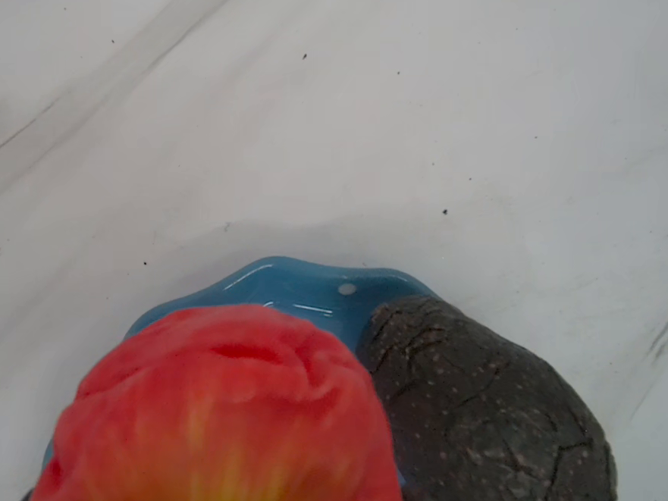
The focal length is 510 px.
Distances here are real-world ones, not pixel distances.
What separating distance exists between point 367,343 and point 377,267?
0.056m

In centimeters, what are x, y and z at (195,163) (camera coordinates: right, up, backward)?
(-6.2, 3.7, -21.9)

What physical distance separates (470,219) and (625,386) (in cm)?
8.3

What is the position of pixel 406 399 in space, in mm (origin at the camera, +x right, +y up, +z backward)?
(20, -41, -160)

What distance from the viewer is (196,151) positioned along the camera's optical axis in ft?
0.721

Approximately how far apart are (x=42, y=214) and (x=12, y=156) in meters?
0.031

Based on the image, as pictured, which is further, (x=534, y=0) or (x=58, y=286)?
(x=534, y=0)

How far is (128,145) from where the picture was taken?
0.704ft

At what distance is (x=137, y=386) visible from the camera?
71 mm

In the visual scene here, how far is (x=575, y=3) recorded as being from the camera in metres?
0.271

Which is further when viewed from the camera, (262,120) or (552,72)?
(552,72)

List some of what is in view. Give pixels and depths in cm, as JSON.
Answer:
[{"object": "red toy apple", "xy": [215, 414], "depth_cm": 7.0}]

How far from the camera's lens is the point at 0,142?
20.4 centimetres

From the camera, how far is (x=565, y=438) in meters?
0.156

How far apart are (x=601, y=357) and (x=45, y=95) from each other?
0.260m

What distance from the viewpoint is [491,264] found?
0.767 feet

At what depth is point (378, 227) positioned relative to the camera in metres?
0.228
